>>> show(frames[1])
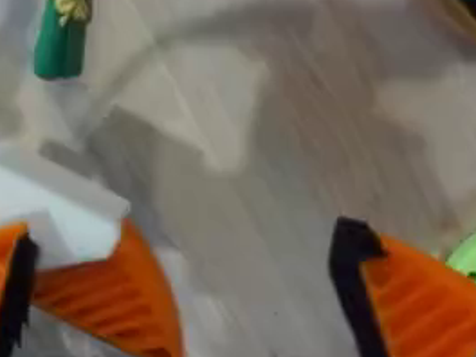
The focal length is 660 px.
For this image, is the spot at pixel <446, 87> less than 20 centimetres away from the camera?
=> no
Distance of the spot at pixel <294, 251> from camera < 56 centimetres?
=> yes
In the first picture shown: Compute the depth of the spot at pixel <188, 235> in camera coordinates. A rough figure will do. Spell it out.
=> thirty-nine centimetres
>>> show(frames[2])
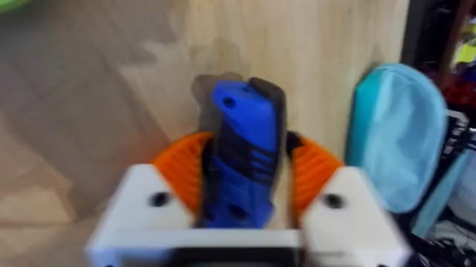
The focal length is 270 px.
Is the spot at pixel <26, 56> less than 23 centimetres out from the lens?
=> yes
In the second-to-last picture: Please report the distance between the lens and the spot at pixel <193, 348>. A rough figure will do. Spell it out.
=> forty-one centimetres
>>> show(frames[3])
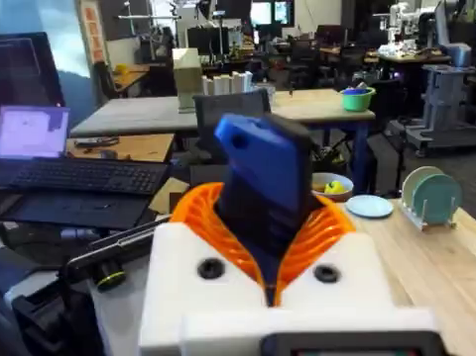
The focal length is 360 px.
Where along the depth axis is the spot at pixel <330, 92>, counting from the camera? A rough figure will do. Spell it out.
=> two hundred ninety-six centimetres
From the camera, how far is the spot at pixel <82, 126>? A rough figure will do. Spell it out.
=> two hundred twenty-seven centimetres
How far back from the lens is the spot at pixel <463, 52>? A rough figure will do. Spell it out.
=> three hundred fifty-three centimetres
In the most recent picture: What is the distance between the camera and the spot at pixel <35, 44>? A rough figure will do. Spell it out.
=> one hundred sixty-six centimetres
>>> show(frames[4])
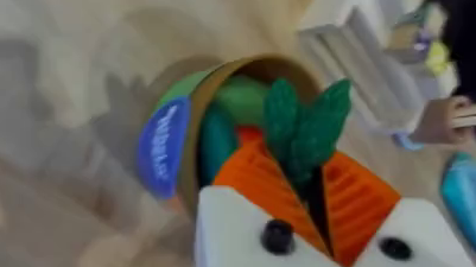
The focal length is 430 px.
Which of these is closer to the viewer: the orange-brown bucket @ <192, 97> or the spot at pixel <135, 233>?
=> the orange-brown bucket @ <192, 97>
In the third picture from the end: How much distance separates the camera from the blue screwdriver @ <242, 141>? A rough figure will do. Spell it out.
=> eighteen centimetres
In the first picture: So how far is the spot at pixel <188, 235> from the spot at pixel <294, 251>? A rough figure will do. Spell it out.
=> six centimetres
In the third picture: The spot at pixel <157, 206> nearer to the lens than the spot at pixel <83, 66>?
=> yes
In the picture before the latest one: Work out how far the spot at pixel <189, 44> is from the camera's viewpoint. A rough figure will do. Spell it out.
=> four hundred seventy-one centimetres
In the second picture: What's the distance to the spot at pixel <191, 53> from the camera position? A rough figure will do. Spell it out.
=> seventeen centimetres
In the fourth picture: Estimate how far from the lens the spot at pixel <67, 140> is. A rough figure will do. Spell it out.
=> thirty-one centimetres
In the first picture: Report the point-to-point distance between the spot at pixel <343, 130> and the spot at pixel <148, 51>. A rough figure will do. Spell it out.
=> twelve centimetres
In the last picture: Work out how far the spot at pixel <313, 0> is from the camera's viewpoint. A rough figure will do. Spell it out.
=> forty-seven centimetres
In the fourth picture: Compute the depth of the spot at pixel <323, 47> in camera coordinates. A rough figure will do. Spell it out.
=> forty-seven centimetres
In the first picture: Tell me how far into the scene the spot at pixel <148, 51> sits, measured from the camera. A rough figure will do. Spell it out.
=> thirty-seven centimetres
